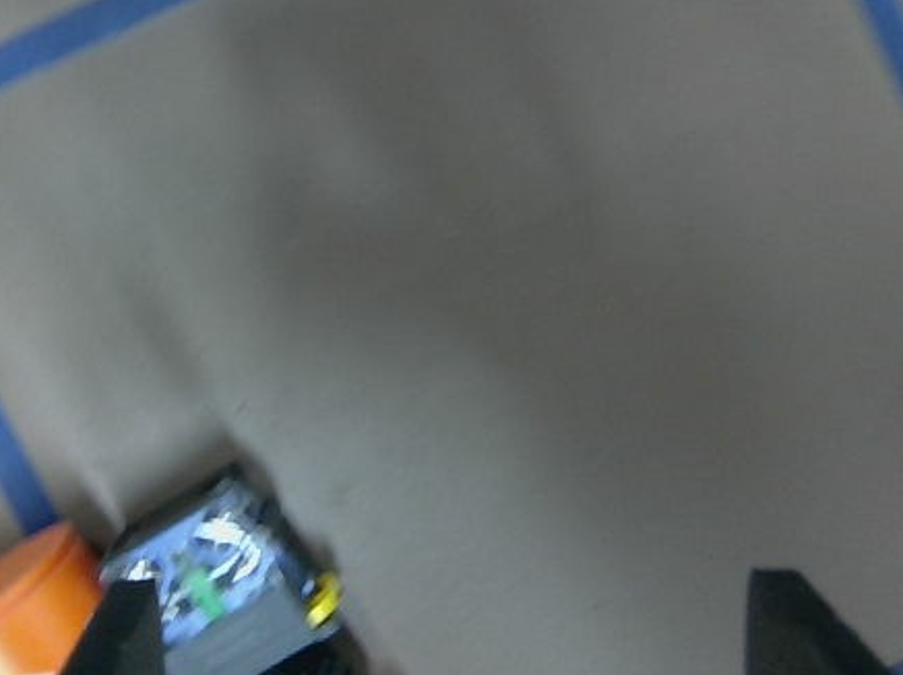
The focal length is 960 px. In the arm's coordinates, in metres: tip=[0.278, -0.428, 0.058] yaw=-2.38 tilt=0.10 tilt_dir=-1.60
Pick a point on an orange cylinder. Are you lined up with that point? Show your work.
Orange cylinder: at (1, 636)
Spot straight below the gripper: (403, 473)
Error right in the picture ≈ -0.094 m
Error up in the picture ≈ -0.031 m
Picture right, in the arm's axes = (cos(yaw), sin(yaw)) = (cos(-2.38), sin(-2.38)) = (-0.724, -0.690)
Picture up, in the arm's axes = (-sin(yaw), cos(yaw)) = (0.690, -0.724)
Move = error right × picture right + error up × picture up = -0.094 × (-0.724, -0.690) + (-0.031) × (0.690, -0.724) = (0.047, 0.087) m
Target = tip + move = (0.278, -0.428) + (0.047, 0.087) = (0.325, -0.341) m
Length of the move = √(0.047² + 0.087²) = 0.099 m
Lined up (within 0.02 m)? 0.099 ≥ 0.02, so no
